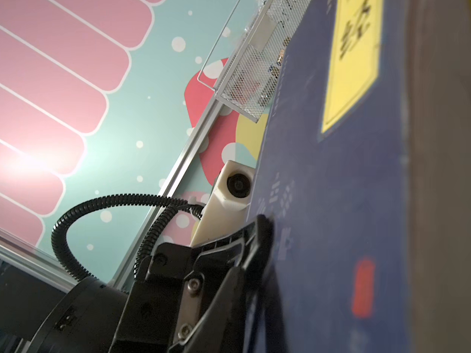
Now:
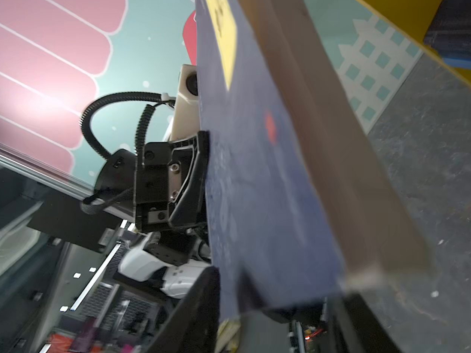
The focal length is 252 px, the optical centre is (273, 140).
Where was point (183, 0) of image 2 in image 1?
[188, 62]
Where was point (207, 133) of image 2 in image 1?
moved
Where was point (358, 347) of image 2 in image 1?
on the gripper
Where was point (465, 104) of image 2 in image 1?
out of view
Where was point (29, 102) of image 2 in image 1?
[6, 162]
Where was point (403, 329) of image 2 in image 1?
out of view
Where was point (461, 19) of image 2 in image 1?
out of view
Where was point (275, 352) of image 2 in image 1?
out of view
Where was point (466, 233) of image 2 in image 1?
out of view
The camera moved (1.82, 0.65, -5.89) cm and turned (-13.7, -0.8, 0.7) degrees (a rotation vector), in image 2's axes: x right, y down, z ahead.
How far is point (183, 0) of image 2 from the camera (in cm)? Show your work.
Match in image 1: (188, 62)
Lens distortion: small, but non-square pixels can throw off triangulation
Depth ≈ 57.6 cm
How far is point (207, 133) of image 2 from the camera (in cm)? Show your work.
Match in image 1: it moved, so can't triangulate
Depth ≈ 15.9 cm
